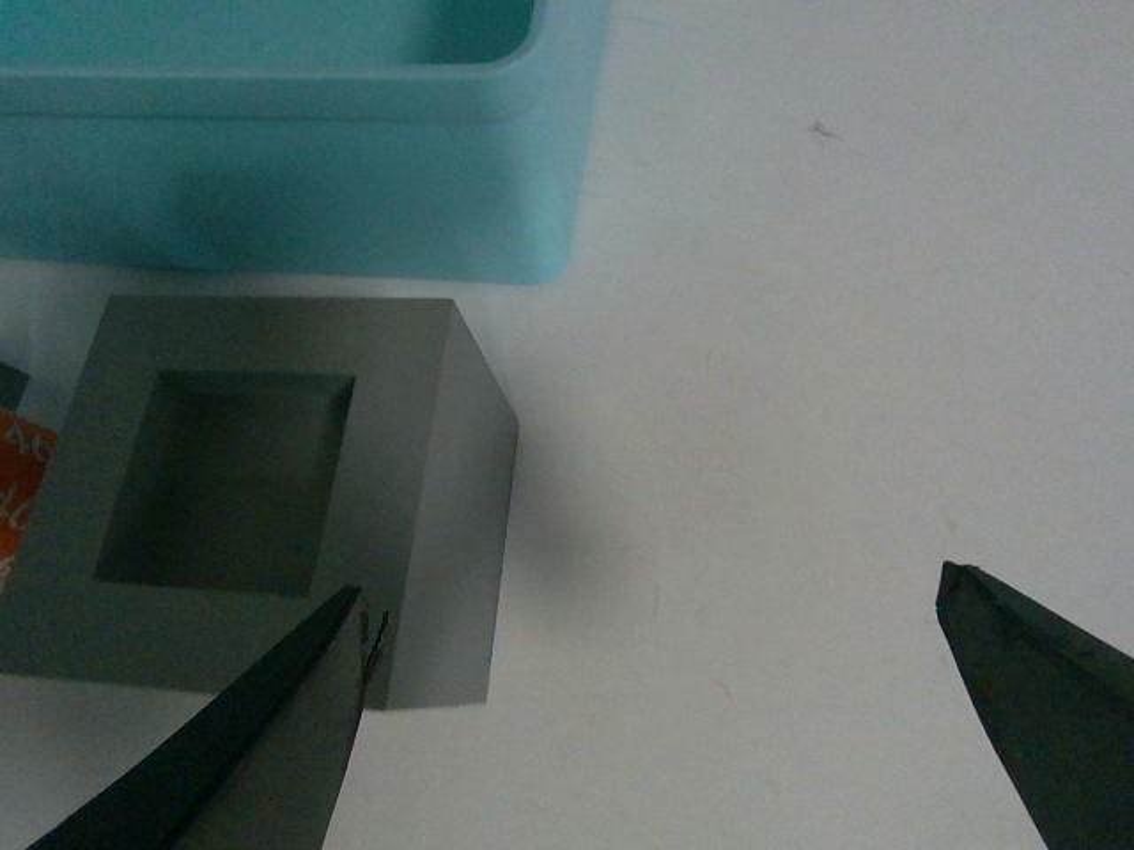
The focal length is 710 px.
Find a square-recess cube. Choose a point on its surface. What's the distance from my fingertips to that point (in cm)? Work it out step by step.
Where the fingertips would meet: at (623, 591), depth ≈ 10.0 cm
Square-recess cube: at (268, 498), depth ≈ 16.7 cm
Ahead = object depth - fingertip depth = 16.7 - 10.0 = 6.7 cm
Right of the fingertips ≈ -7.9 cm
Down from the fingertips ≈ -0.7 cm
Distance = √(ahead² + right² + down²) = √(6.7² + (-7.9)² + (-0.7)²) = 10.4 cm
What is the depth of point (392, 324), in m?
0.166
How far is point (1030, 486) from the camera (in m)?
0.216
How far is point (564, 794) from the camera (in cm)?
20.1
